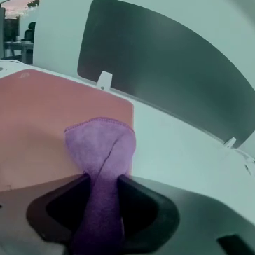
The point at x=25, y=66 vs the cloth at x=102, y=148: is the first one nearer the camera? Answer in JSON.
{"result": false}
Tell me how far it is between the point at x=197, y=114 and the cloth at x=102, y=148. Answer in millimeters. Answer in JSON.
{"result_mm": 360}
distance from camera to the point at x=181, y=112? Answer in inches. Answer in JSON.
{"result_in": 13.5}
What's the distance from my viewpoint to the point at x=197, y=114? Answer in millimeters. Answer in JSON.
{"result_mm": 343}
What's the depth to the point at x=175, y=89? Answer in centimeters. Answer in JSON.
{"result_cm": 29.6}
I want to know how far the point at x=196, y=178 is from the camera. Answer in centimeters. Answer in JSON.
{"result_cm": 19.1}
